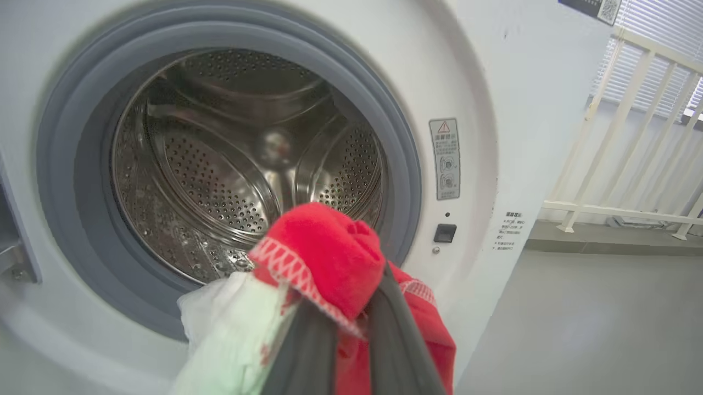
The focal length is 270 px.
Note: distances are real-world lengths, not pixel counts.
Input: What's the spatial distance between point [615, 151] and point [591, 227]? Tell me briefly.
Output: 0.449 m
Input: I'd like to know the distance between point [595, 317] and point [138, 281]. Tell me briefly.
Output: Roughly 1.304 m in a straight line.
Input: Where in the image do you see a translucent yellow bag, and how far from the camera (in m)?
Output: I can't find the translucent yellow bag in this picture.
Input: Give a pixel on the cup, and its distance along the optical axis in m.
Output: I can't see the cup here.
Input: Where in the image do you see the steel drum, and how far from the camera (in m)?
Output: [219, 164], 0.533 m
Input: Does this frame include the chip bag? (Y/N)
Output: N
